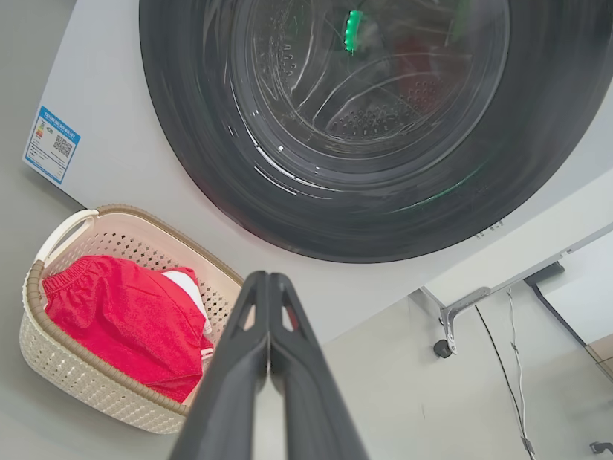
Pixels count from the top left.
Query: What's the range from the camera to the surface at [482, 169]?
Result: 16.4 in
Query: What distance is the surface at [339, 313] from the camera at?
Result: 23.4 in
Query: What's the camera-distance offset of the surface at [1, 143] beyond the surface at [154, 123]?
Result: 3.0 in
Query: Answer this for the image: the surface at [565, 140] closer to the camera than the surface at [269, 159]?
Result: yes
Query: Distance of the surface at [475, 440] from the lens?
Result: 41.2 in
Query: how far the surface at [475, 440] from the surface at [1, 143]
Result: 52.3 in
